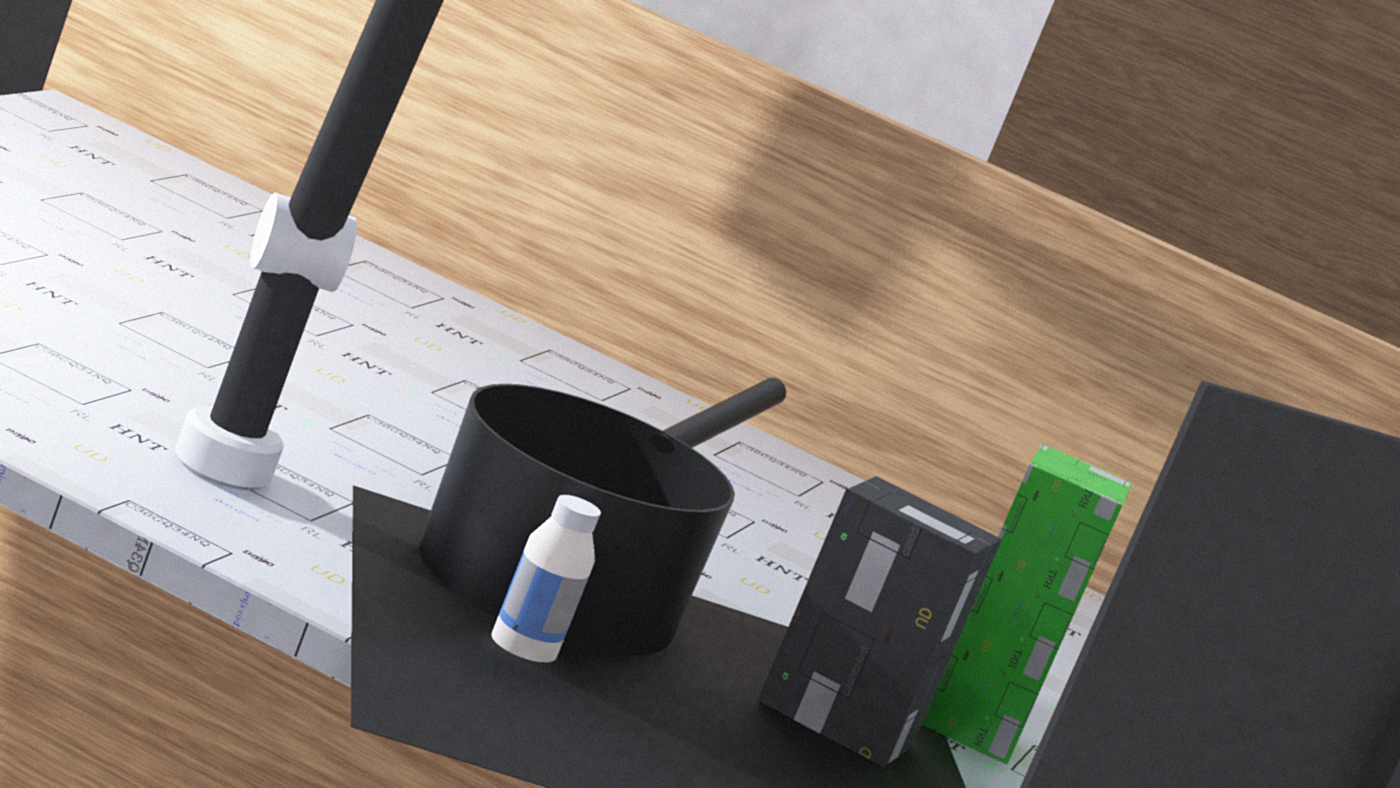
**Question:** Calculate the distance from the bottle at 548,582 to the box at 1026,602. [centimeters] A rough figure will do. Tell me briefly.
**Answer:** approx 37 cm

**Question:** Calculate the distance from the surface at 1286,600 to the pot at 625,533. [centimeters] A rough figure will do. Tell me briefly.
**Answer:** approx 47 cm

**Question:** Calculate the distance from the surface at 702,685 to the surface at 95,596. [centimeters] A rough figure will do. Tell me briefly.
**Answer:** approx 108 cm

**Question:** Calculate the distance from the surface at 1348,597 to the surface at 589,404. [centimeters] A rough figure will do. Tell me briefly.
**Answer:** approx 62 cm

